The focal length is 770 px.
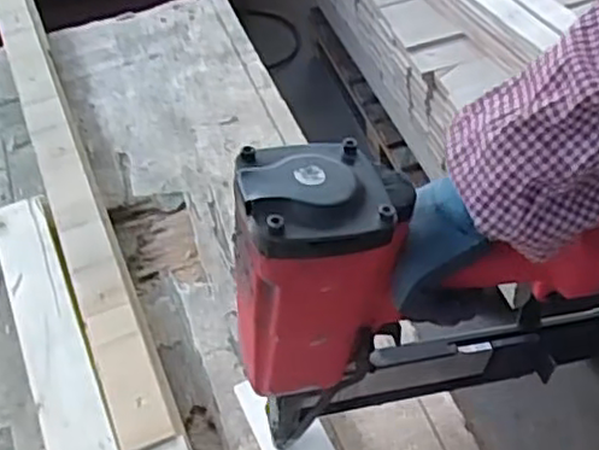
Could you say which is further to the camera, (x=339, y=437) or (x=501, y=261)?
(x=339, y=437)

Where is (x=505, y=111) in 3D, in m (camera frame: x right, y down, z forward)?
(0.107, -0.058, 0.397)

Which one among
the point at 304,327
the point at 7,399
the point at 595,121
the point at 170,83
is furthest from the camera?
the point at 170,83

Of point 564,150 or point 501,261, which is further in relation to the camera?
point 501,261

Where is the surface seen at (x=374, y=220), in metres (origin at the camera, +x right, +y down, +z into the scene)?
(0.038, -0.002, 0.387)

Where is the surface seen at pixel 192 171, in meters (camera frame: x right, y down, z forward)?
(-0.109, -0.053, 0.804)

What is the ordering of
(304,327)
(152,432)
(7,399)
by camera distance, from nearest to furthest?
(304,327)
(152,432)
(7,399)

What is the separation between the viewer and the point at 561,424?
122.8 centimetres

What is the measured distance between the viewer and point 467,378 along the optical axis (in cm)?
56.5

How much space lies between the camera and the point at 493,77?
1.22 metres

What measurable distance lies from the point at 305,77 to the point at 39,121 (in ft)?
3.84

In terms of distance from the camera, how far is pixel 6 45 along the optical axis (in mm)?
947

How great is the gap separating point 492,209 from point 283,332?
131 mm

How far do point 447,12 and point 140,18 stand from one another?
0.57m

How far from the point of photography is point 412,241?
1.409ft

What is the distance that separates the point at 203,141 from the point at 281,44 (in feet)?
4.08

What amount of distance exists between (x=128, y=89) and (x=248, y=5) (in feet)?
4.26

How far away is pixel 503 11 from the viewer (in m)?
1.22

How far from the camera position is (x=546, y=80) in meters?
0.38

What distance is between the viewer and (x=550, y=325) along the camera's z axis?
1.892 ft

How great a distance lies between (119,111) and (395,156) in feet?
2.59

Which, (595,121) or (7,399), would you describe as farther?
(7,399)

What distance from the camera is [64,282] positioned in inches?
27.71
